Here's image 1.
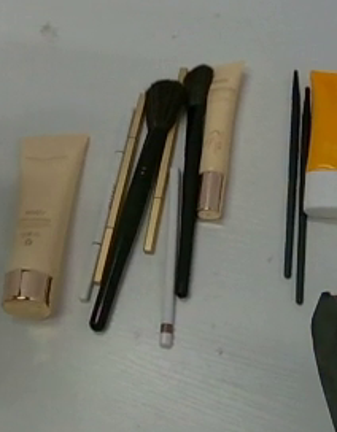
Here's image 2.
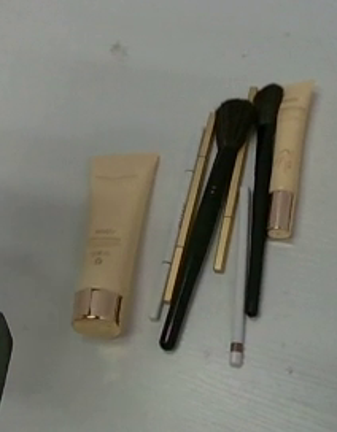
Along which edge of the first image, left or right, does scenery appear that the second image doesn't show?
right
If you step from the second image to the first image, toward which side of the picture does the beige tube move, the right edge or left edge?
left edge
